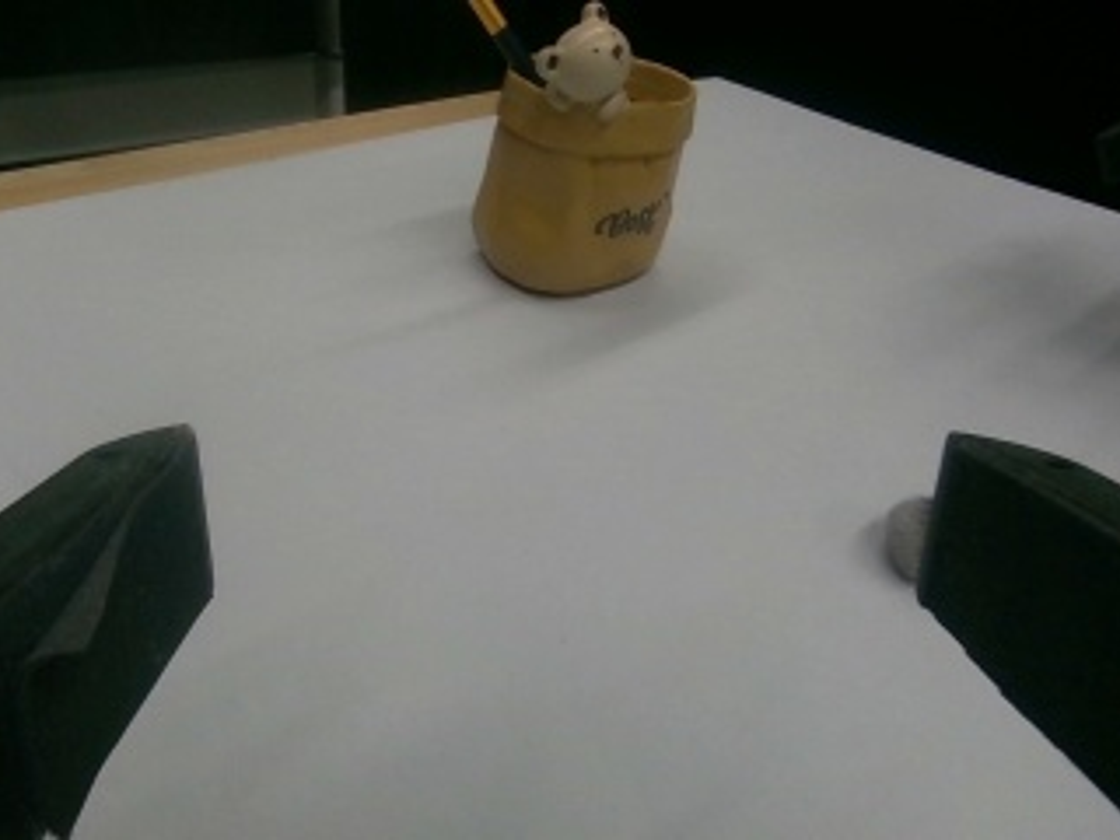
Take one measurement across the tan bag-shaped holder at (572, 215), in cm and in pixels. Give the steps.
Real span ≈ 7.4 cm
Opposite edges: (491, 152), (671, 195)
Apparent span = √((671 - 491)² + (195 - 152)²) = 185 px
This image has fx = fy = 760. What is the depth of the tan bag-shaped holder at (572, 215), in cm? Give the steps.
Depth = focal length · real span / apparent span = 760 · 7.4 / 185 = 30.4 cm
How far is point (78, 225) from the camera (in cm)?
32.9
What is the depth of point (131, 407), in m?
0.240
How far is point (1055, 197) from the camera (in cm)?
45.5
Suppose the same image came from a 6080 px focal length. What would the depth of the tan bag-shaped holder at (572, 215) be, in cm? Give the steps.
Depth = focal length · real span / apparent span = 6080 · 7.4 / 185 = 243.2 cm
